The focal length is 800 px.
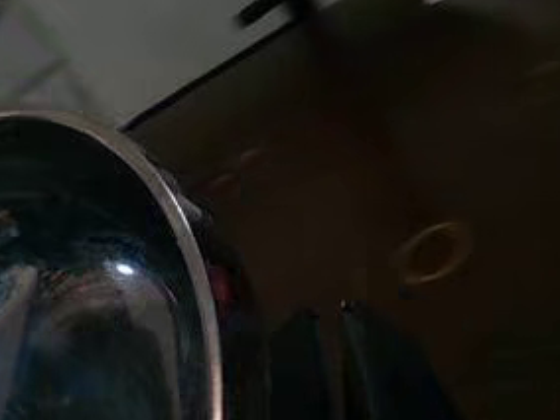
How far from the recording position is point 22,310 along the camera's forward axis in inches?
8.29

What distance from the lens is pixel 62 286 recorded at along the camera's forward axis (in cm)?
20.5

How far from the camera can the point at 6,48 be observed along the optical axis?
2.107ft

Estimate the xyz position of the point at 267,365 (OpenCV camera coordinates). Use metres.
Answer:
(-0.002, 0.017, 0.087)

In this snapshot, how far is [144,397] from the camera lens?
18.0cm

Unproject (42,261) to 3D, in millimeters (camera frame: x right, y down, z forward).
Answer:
(-63, 14, 209)

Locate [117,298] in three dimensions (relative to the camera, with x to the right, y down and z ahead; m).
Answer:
(-0.040, 0.022, 0.195)

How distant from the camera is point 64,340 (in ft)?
0.655

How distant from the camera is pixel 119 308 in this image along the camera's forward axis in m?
0.193

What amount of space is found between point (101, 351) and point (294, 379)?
117 millimetres

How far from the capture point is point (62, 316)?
203 mm

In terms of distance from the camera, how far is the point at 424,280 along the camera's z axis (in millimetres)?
369

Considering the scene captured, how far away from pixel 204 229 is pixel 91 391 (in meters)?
0.055

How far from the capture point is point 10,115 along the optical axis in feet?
0.671
